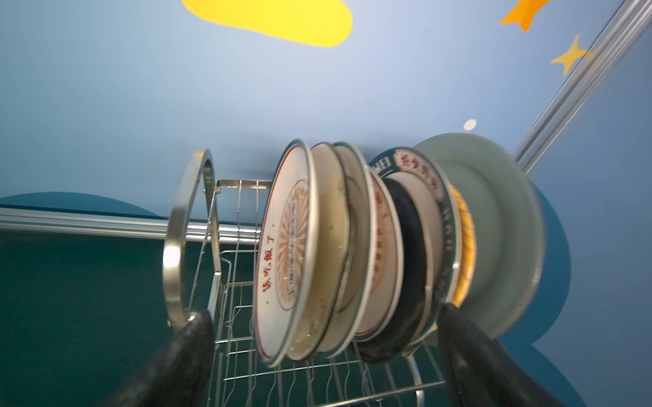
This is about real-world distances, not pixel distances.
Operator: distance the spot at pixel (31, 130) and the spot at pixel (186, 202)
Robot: Around 495 mm
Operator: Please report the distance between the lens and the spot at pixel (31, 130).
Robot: Around 422 mm
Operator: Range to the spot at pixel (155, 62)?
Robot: Around 372 mm
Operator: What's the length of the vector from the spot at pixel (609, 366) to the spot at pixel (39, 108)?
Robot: Around 1042 mm
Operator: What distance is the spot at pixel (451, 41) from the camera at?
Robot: Around 408 mm
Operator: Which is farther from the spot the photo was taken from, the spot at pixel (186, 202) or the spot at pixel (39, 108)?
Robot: The spot at pixel (39, 108)
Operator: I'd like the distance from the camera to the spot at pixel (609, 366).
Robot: Around 442 mm
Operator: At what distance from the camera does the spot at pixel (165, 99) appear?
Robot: Around 412 mm
